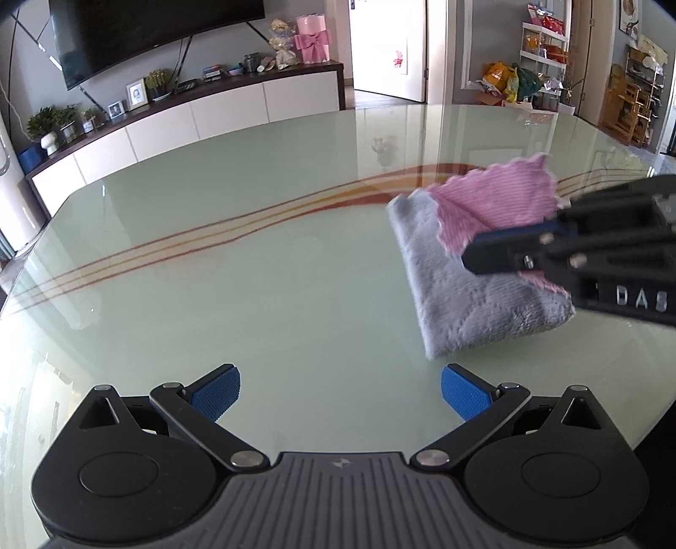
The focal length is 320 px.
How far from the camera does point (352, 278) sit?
246 millimetres

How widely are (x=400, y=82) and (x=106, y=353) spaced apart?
274.9 centimetres

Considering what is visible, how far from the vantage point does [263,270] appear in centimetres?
26.1

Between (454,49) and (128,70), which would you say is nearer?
(128,70)

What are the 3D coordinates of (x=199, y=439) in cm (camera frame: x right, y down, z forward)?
(-3.2, 3.3, 6.2)

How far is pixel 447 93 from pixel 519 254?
2395 millimetres

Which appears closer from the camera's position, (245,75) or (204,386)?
(204,386)

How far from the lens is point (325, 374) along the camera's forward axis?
19.4 centimetres

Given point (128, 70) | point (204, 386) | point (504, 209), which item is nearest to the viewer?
point (204, 386)

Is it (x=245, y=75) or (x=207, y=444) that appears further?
(x=245, y=75)

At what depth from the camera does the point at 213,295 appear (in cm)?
24.5

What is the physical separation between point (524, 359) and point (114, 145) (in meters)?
1.883

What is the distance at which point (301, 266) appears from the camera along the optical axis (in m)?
0.259

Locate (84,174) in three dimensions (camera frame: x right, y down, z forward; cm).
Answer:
(-144.0, -67.7, 125.2)

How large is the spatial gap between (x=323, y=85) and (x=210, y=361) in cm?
162.2

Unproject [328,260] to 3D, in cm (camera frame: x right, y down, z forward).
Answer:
(-0.9, -2.8, 26.2)

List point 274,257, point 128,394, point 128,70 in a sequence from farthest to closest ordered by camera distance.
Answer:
point 128,70, point 274,257, point 128,394

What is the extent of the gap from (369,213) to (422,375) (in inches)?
6.92

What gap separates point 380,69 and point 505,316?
282.9cm

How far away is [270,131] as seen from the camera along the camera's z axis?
0.493m

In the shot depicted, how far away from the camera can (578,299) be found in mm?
93

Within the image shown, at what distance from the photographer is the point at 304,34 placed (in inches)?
50.24

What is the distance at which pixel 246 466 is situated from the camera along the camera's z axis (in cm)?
5.4
